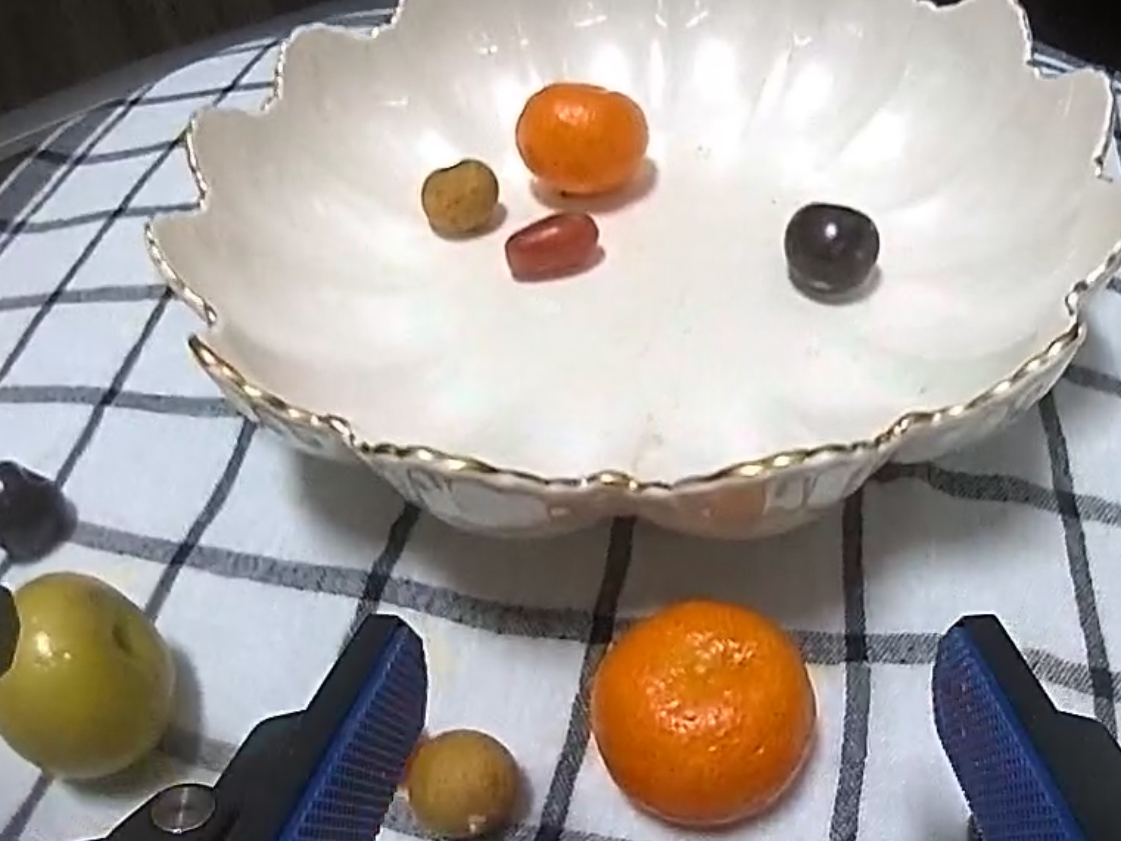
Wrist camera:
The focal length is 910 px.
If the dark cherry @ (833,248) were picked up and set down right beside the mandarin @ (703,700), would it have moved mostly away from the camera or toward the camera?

toward the camera

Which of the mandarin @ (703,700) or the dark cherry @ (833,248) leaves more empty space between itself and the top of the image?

the mandarin

